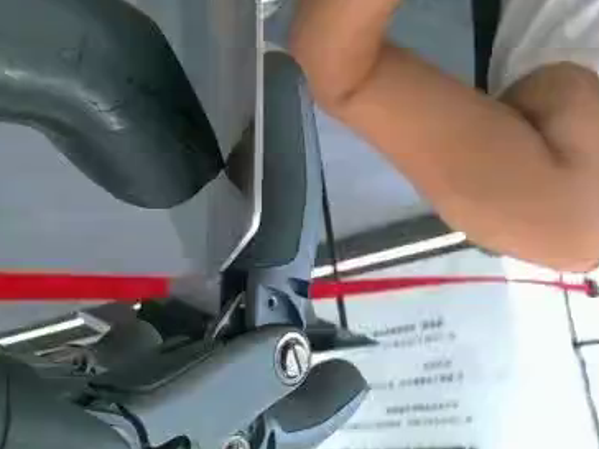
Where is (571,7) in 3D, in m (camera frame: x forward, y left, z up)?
(0.722, -0.263, 0.212)

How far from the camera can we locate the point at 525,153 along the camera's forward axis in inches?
26.45

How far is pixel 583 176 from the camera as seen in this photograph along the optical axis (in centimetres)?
67.3

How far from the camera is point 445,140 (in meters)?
0.659

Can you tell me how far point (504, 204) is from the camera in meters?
0.673

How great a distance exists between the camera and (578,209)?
2.220ft

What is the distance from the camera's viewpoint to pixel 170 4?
1.338 metres

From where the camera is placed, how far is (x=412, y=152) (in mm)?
667

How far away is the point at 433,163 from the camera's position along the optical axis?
26.30 inches

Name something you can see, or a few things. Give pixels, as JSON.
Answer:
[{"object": "thin grey card", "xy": [237, 41]}]
